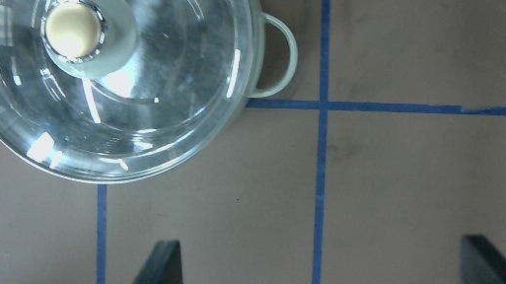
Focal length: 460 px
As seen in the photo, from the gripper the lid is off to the left.
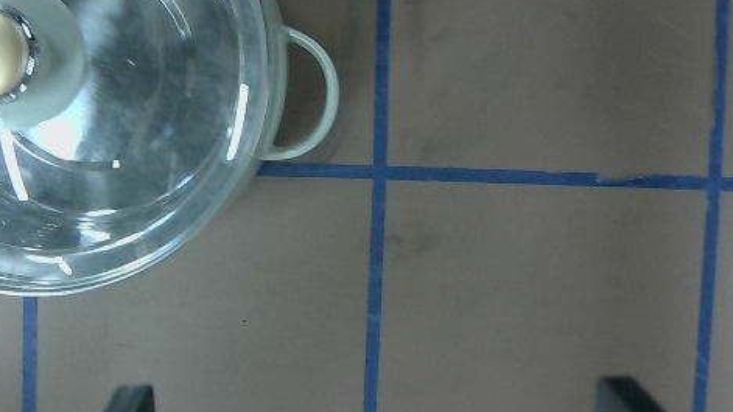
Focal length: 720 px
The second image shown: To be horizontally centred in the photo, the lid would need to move right.
